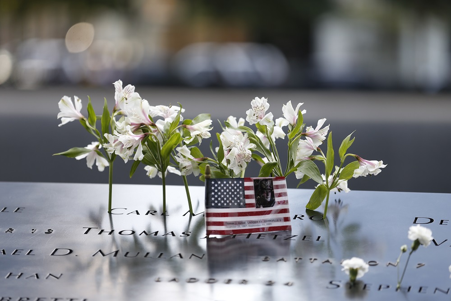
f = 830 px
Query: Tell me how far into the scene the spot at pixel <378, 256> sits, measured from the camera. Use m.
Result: Along the camera's viewing axis, the spot at pixel <378, 256> is 1.33 m out.
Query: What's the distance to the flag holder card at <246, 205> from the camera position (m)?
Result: The flag holder card at <246, 205> has a depth from the camera of 1.40 m.
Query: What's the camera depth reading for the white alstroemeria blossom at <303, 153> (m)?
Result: The picture puts the white alstroemeria blossom at <303, 153> at a depth of 1.48 m.
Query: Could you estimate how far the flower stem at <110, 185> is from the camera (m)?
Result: The estimated depth of the flower stem at <110, 185> from the camera is 1.55 m.
